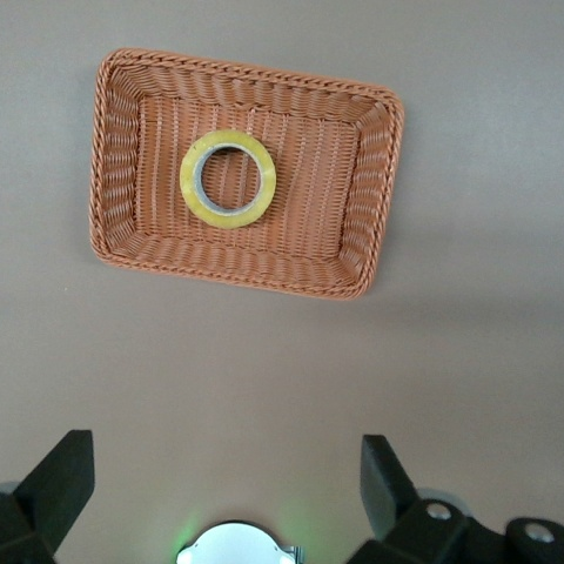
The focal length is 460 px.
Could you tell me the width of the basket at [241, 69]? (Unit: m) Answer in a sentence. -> The basket at [241, 69] has a width of 0.246 metres.
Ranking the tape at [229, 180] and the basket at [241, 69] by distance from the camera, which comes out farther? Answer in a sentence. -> When the tape at [229, 180] and the basket at [241, 69] are compared by camera distance, the farther is the tape.
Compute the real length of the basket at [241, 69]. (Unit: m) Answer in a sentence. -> In real life, the basket at [241, 69] is about 0.345 metres long.
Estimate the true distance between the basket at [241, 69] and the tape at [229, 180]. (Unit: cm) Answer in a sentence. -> The straight-line distance between the basket at [241, 69] and the tape at [229, 180] is 13.4 centimetres.
